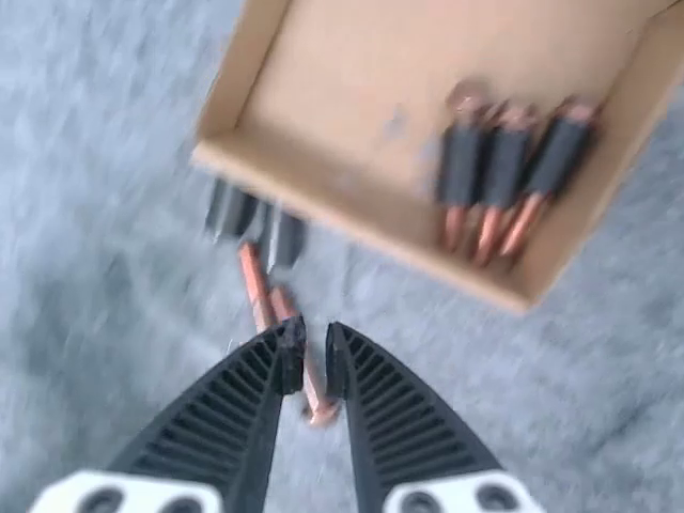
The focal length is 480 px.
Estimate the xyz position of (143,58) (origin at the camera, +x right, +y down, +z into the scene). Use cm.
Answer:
(-10.0, -9.5, 23.2)

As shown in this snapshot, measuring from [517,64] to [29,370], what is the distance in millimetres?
289

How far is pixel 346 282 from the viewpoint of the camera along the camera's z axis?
0.782 ft

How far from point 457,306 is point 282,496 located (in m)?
0.14

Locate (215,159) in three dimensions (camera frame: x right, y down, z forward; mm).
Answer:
(-54, -38, 190)

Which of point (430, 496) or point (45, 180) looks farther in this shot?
point (45, 180)

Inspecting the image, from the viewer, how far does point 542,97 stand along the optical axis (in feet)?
0.73

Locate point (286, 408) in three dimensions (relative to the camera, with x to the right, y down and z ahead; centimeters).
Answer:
(-3.4, 7.9, 25.1)

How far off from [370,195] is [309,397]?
10.4cm

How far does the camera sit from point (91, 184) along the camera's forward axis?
0.24 metres

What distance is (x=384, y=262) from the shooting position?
0.773 feet

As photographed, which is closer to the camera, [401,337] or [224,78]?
[224,78]

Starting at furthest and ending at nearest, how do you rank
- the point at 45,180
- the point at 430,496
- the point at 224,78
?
the point at 45,180 → the point at 224,78 → the point at 430,496

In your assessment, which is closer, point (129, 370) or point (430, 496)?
point (430, 496)

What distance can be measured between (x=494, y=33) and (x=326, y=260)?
0.13 meters

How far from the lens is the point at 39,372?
0.26 m

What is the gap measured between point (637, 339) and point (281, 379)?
197 mm

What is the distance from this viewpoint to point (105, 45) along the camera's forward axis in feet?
0.77

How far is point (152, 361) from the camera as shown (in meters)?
0.25

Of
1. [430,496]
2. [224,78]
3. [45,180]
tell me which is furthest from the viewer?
[45,180]

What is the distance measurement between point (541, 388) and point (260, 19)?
0.22 m

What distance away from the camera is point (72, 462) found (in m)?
0.26

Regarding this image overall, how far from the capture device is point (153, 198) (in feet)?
0.78
